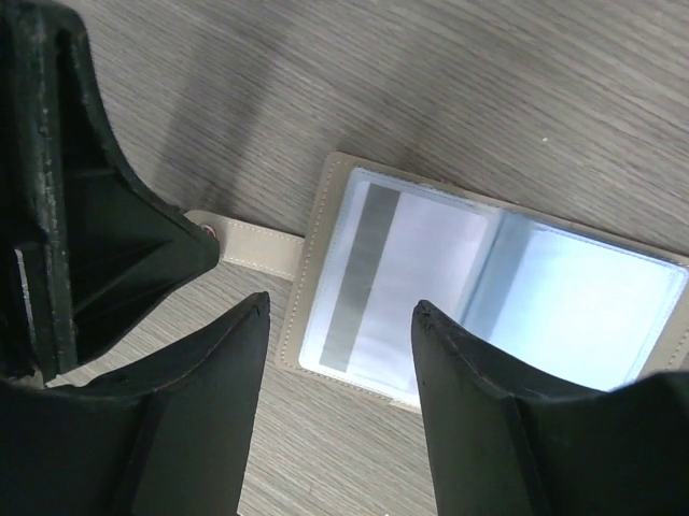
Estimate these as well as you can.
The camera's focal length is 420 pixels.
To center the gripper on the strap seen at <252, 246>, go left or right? left
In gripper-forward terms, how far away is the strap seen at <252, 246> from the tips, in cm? 4.8 cm
